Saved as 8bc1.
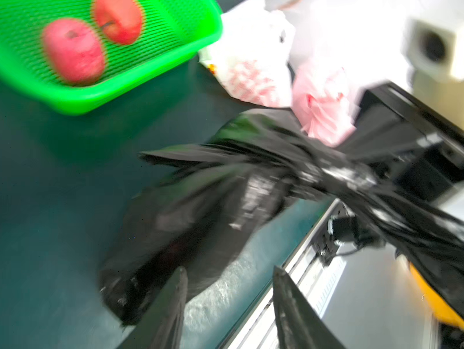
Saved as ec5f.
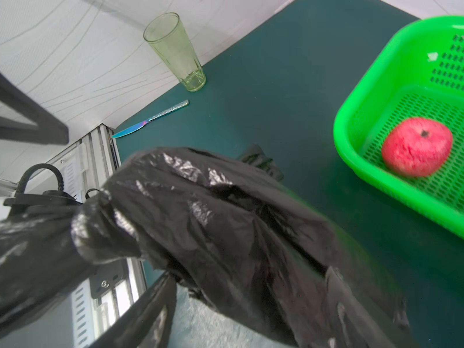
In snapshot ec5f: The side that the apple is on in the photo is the right.
